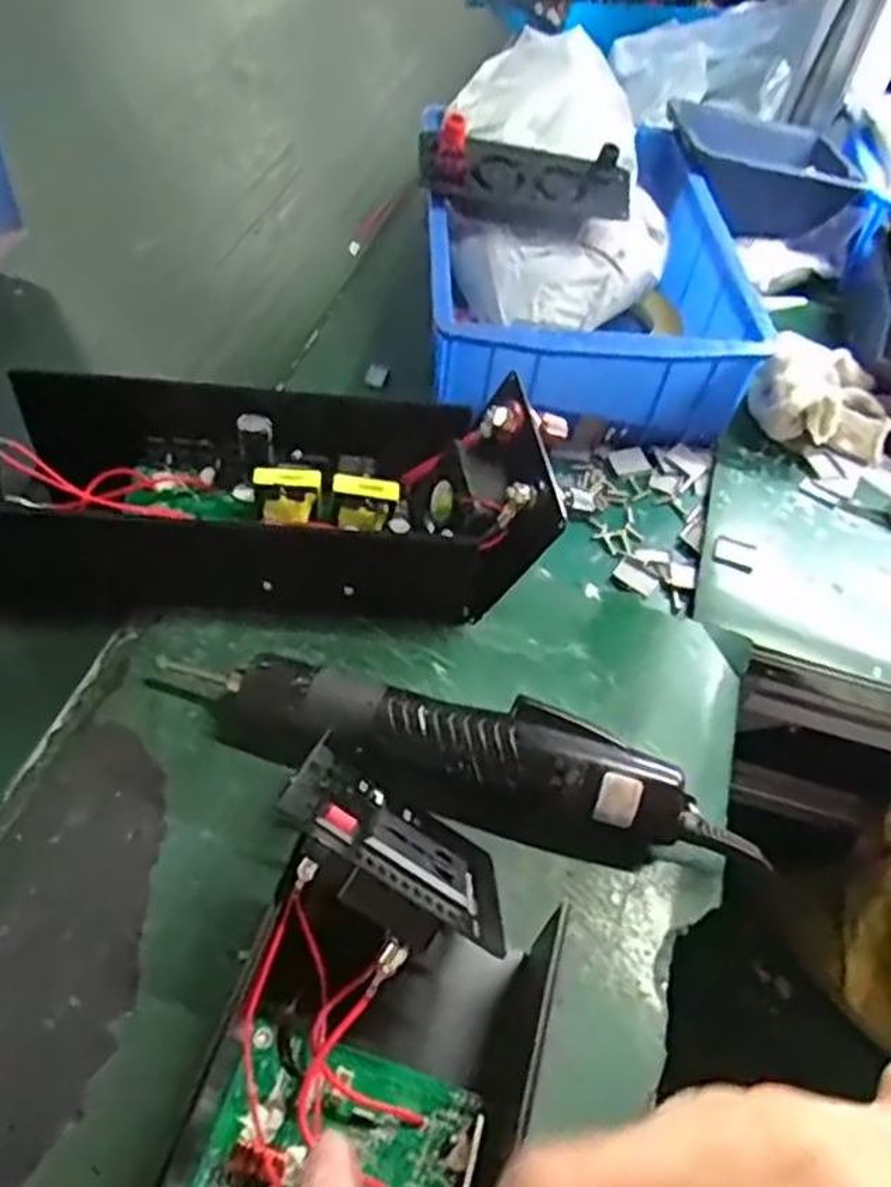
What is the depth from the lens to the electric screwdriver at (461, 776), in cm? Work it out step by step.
Edge pixels: (158, 662), (764, 863)
True size across the view ~ 28.1 cm
Size in pixels = sqrt((764 - 158)**2 + (863 - 662)**2) = 638 px
Focal length ~ 830 px
Distance = focal length * true size / size in pixels = 830 * 28.1 / 638 = 36.6 cm
